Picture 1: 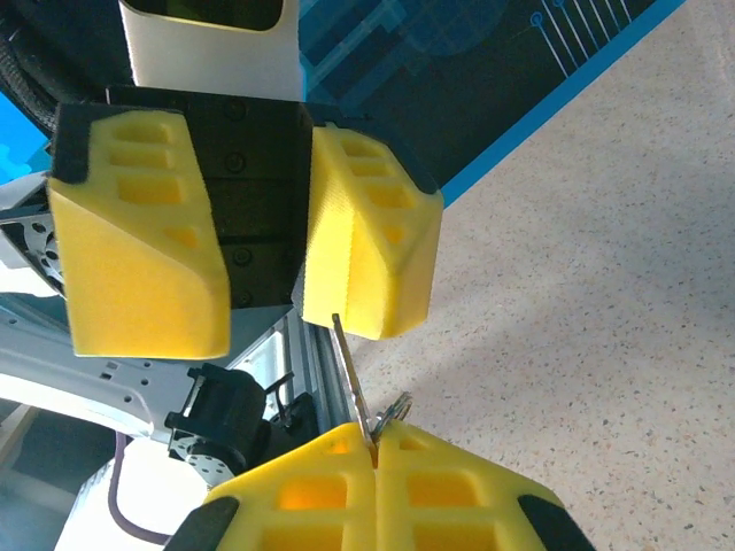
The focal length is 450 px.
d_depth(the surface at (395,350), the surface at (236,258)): 354 mm
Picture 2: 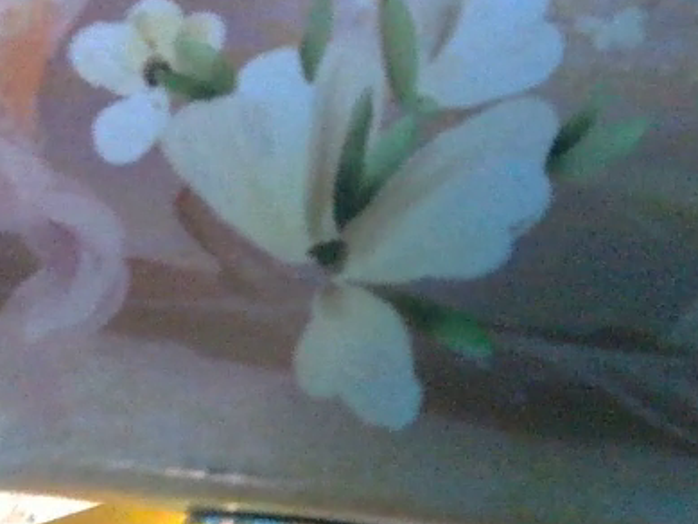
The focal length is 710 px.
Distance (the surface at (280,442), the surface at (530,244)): 21 mm
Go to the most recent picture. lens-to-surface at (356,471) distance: 46 mm
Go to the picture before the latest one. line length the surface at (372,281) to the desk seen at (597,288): 342 mm
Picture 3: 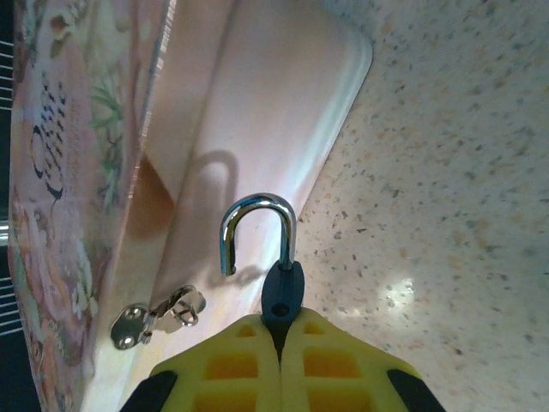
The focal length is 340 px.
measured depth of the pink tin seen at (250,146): 112 mm
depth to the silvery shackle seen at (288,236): 94 mm
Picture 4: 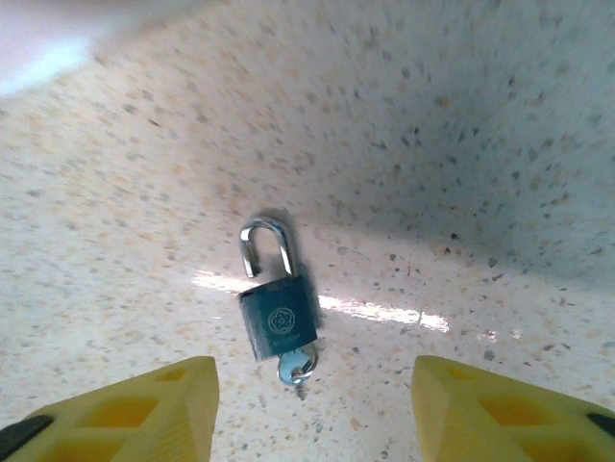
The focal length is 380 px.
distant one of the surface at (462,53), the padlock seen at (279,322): the padlock seen at (279,322)
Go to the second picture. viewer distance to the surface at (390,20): 50 mm
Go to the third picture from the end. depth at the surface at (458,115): 48 mm
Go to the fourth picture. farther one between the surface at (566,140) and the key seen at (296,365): the key seen at (296,365)
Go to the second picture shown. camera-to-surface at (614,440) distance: 43 mm
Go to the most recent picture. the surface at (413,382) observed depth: 93 mm
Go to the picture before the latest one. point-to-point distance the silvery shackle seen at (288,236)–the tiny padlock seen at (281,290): 15 mm
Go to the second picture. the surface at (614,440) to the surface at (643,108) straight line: 22 mm
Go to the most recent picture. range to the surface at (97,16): 139 mm
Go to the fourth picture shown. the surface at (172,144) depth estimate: 144 mm
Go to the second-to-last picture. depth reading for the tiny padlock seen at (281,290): 91 mm
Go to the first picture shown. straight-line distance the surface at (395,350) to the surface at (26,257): 349 mm
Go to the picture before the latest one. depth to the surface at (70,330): 144 mm
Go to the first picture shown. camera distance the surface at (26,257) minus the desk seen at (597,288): -136 mm
